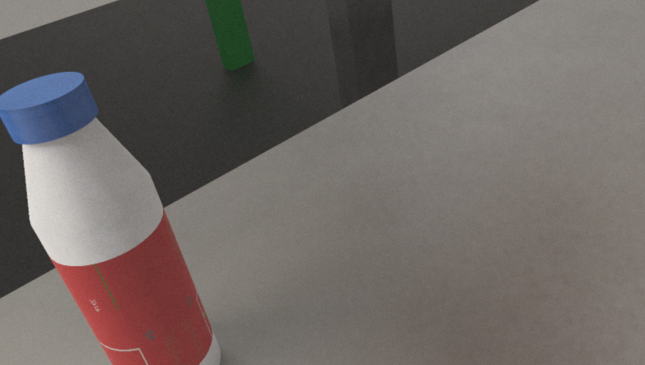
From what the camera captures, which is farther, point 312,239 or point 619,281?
point 312,239

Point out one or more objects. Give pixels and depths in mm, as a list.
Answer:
- bottle (107, 232): 197 mm

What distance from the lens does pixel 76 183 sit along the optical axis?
0.190 m

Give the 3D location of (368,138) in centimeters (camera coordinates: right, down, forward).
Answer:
(3.6, -3.4, 42.6)

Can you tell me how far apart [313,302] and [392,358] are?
56 millimetres

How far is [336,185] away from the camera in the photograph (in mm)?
379

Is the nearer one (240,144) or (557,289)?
(557,289)

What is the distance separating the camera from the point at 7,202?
6.295 feet

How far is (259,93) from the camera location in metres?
2.360

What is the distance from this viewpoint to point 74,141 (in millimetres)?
188

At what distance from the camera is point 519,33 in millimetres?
552

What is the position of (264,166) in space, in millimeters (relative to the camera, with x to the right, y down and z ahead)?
(-44, -12, 416)

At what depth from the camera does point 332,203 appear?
36.2 cm

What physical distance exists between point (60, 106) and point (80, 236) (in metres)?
0.047

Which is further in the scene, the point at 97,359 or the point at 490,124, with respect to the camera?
the point at 490,124

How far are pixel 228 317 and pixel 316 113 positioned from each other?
6.048 feet

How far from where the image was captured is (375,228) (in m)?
0.333

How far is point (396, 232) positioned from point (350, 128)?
14.1 cm
